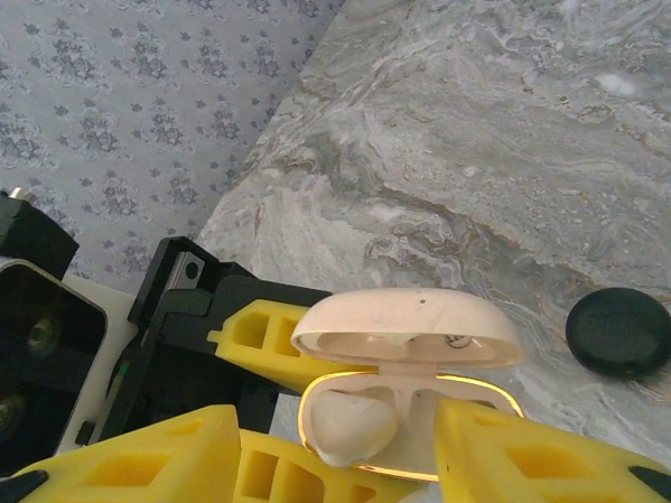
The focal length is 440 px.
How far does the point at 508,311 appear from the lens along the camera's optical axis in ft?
0.94

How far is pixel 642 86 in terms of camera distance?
299 millimetres

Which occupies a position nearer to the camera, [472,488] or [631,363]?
[472,488]

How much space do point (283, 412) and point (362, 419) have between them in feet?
0.96

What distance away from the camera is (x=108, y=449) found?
7.1 centimetres

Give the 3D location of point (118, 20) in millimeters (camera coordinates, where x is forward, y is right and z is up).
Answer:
(528, -264, 280)

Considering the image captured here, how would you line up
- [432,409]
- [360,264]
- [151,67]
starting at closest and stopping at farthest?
[432,409] < [360,264] < [151,67]

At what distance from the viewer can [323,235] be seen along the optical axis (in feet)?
1.43

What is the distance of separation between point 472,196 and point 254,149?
36.2 cm

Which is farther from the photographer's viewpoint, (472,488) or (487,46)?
(487,46)

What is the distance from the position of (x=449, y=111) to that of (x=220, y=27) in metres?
0.38

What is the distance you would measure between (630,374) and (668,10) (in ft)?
0.88

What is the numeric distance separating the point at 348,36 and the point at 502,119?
32.1 centimetres

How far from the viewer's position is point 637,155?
27.9cm

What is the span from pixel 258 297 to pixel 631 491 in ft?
0.32

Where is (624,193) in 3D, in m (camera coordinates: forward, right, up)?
(0.273, 0.181, 0.036)

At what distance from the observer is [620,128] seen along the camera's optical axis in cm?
29.5

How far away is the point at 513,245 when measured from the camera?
11.97 inches

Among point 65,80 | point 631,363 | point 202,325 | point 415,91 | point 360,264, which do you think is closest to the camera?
point 202,325

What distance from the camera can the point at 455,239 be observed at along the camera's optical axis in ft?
1.10

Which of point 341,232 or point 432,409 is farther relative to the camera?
point 341,232

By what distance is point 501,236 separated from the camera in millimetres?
313

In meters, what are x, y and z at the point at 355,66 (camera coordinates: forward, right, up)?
(0.548, 0.025, 0.231)
